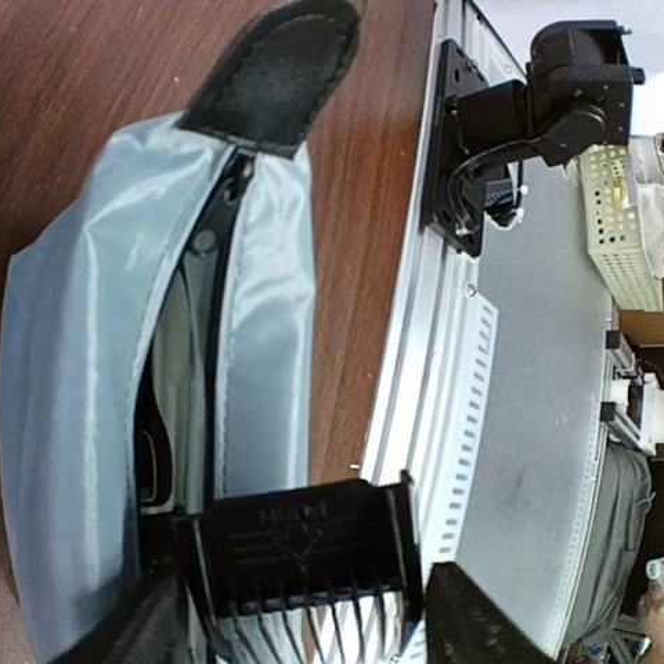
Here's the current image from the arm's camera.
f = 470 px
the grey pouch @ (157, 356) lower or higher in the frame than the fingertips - Higher.
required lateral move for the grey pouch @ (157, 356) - Left.
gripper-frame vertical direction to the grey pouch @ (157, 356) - Up.
